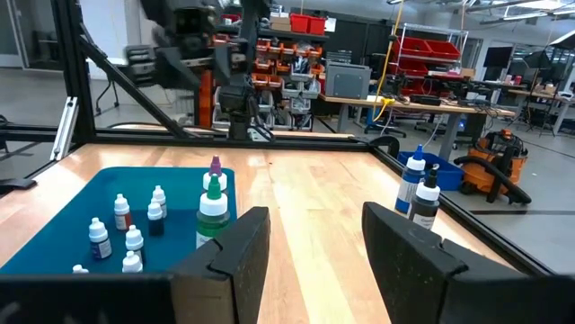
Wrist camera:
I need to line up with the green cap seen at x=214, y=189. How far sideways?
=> I'd say 85 millimeters to the left.
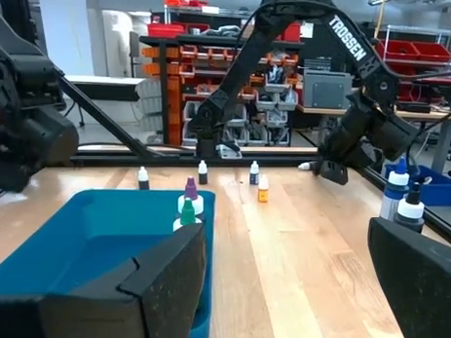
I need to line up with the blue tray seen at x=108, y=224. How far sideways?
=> I'd say 222 millimeters to the left.
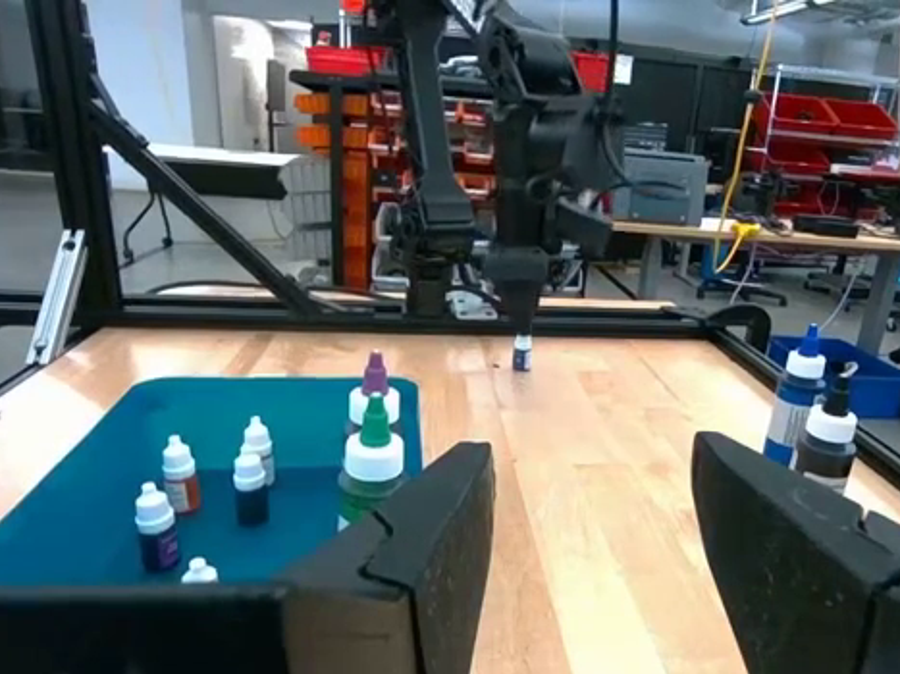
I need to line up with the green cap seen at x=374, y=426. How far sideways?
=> I'd say 86 millimeters to the left.
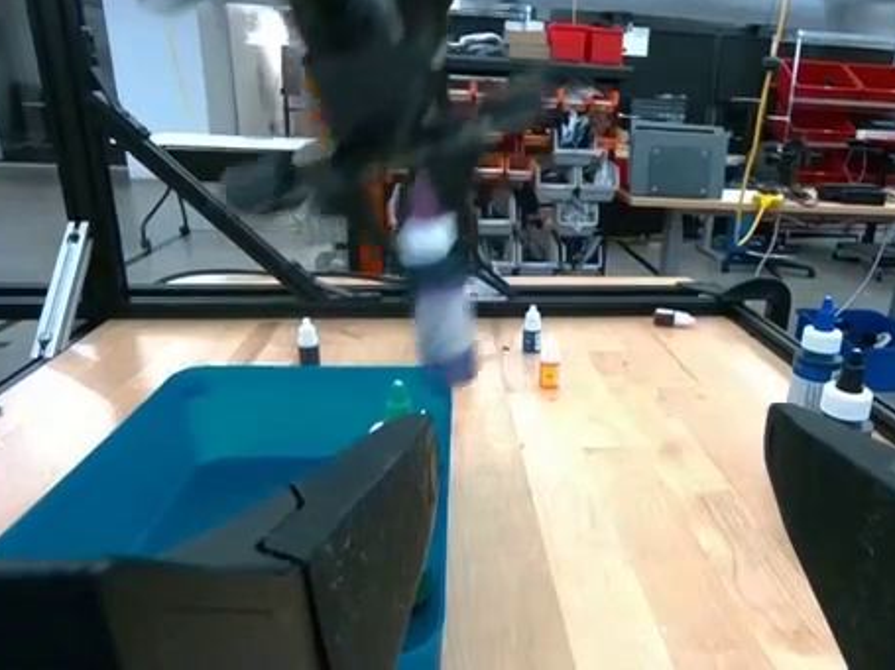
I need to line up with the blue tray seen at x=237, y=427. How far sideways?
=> I'd say 223 millimeters to the left.
